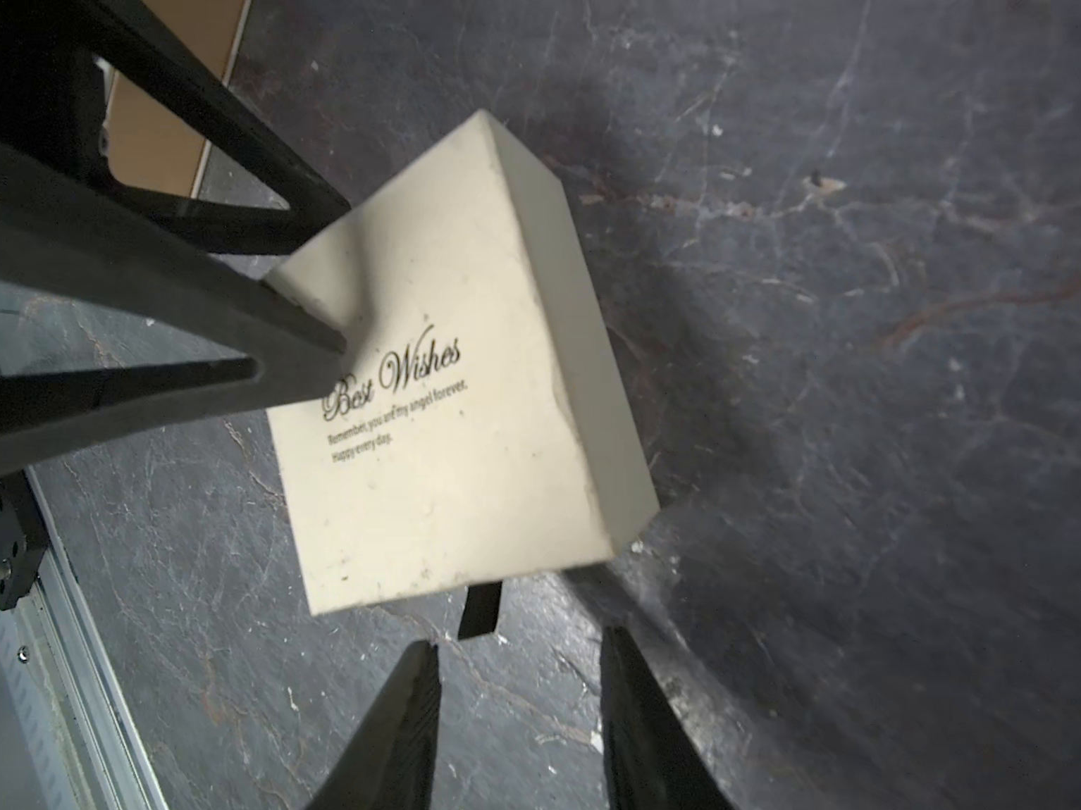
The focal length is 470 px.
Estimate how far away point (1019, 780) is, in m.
0.082
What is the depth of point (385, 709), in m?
0.074
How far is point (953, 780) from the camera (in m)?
0.086
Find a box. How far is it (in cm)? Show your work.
Location: (466, 468)
Edges: (397, 175), (489, 580)
Size in pixels = sqrt((489 - 397)^2 + (580 - 175)^2) = 415 px
Actual size ≈ 7.7 cm
Distance from the camera = focal length * actual size / size in pixels = 470 * 7.7 / 415 = 8.7 cm
